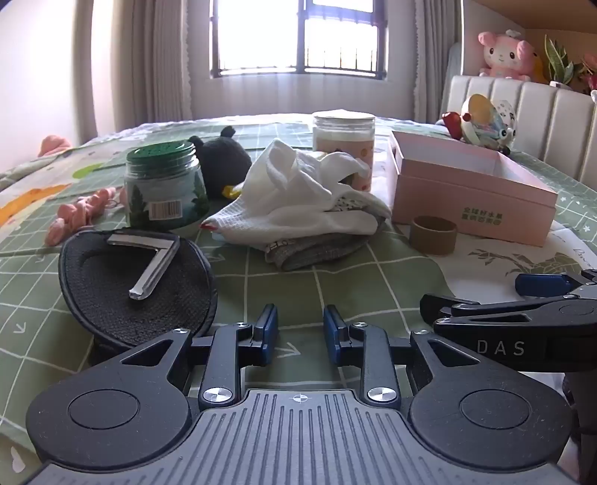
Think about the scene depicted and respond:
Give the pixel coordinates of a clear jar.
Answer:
(343, 142)

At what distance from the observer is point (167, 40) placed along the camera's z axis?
57.16 inches

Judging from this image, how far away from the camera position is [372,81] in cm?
187.6

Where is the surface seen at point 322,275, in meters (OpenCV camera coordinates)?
(0.016, 0.020, 0.198)

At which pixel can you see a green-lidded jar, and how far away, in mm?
(164,187), 208 mm

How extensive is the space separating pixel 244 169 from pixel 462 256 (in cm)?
24.7

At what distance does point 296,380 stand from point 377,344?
6.1 centimetres

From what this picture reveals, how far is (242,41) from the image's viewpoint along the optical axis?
1.702 meters

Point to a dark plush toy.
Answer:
(224, 160)

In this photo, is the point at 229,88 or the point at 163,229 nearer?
the point at 163,229

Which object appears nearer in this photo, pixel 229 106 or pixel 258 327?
pixel 258 327

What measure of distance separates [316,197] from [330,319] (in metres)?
0.110

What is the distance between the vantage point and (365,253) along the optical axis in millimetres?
218

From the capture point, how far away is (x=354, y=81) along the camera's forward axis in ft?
6.170

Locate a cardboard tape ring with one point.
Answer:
(433, 235)

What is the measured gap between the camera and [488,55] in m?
0.992

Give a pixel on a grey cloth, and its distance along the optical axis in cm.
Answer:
(317, 250), 20.7 cm

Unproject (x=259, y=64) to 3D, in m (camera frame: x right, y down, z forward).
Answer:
(-0.318, -1.411, 1.822)

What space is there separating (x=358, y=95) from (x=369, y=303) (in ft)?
7.156

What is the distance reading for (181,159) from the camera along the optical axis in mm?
213

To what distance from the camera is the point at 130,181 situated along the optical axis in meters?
0.203

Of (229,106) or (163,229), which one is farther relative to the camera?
(229,106)
